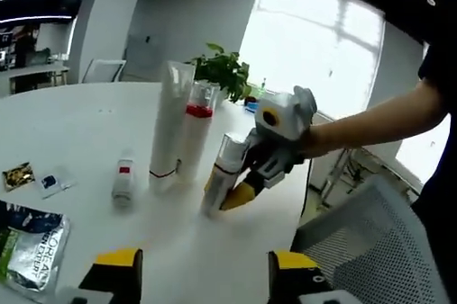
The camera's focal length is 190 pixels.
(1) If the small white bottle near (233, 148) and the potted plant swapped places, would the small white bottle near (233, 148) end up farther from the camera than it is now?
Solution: Yes
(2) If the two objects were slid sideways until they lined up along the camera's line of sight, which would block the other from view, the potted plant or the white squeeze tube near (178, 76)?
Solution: The white squeeze tube
